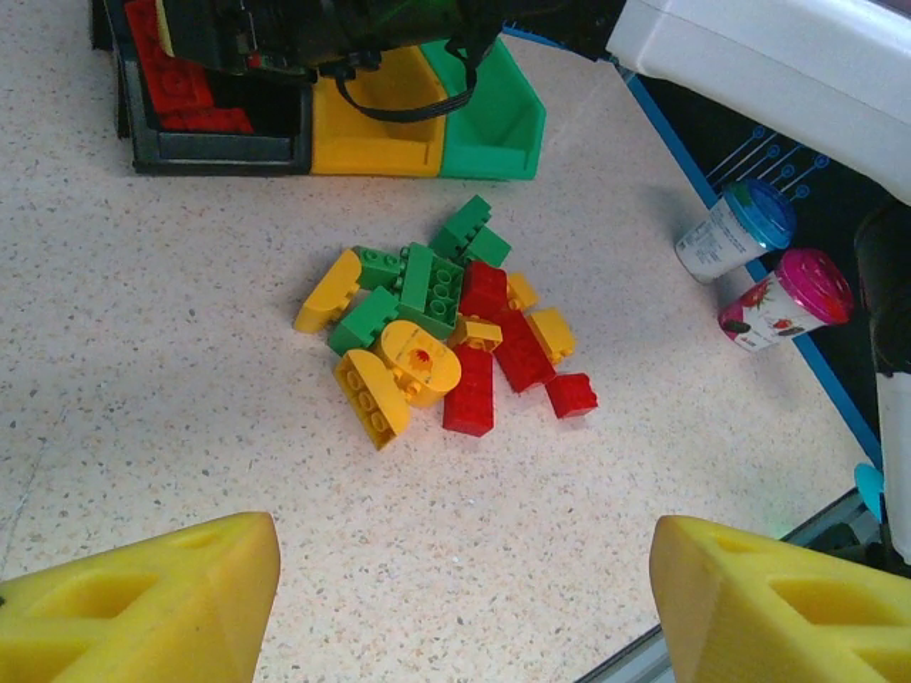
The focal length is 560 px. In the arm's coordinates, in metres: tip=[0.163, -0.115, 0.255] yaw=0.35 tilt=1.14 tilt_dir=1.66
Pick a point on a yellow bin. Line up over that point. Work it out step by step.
Yellow bin: pixel (352, 143)
Going straight down, the gripper lands at: (223, 653)
Error right in the image ~ 0.008 m
Error up in the image ~ 0.349 m
Image right, in the arm's axes = (cos(yaw), sin(yaw)) = (cos(0.35), sin(0.35)) = (0.939, 0.343)
Image up, in the arm's axes = (-sin(yaw), cos(yaw)) = (-0.343, 0.939)
Move = error right * image right + error up * image up = 0.008 * (0.939, 0.343) + 0.349 * (-0.343, 0.939) = (-0.112, 0.330) m
Goal = tip + move = (0.163, -0.115) + (-0.112, 0.330) = (0.051, 0.215) m
Distance to move = sqrt((-0.112)**2 + 0.330**2) = 0.348 m
Lined up before moving (within 0.02 m)? 0.348 >= 0.02, so no
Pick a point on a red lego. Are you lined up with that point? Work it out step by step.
Red lego: pixel (574, 399)
Going straight down, the gripper lands at: (223, 653)
Error right in the image ~ 0.226 m
Error up in the image ~ 0.191 m
Image right, in the arm's axes = (cos(yaw), sin(yaw)) = (cos(0.35), sin(0.35)) = (0.939, 0.343)
Image up, in the arm's axes = (-sin(yaw), cos(yaw)) = (-0.343, 0.939)
Move = error right * image right + error up * image up = 0.226 * (0.939, 0.343) + 0.191 * (-0.343, 0.939) = (0.147, 0.257) m
Goal = tip + move = (0.163, -0.115) + (0.147, 0.257) = (0.310, 0.142) m
Distance to move = sqrt(0.147**2 + 0.257**2) = 0.296 m
Lined up (within 0.02 m)? 0.296 >= 0.02, so no
